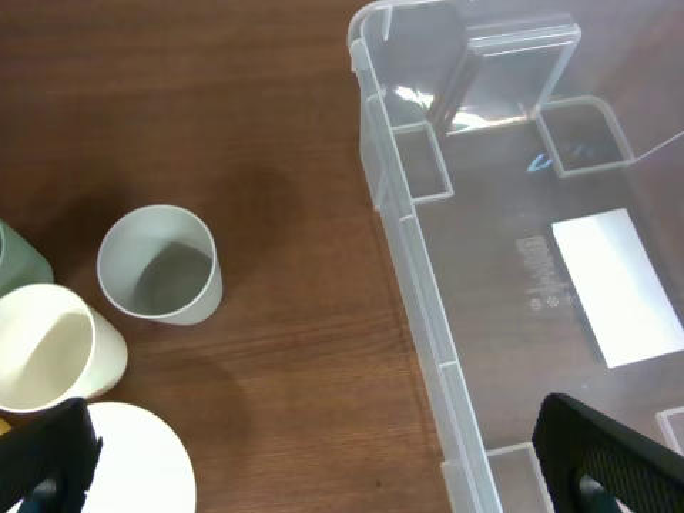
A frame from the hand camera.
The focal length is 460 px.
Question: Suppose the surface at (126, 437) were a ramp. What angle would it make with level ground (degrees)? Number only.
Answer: 48

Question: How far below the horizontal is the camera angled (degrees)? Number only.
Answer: 71

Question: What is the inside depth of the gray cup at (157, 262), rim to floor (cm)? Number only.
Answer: 8.2

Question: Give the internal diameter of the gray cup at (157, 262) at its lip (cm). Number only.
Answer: 7.2

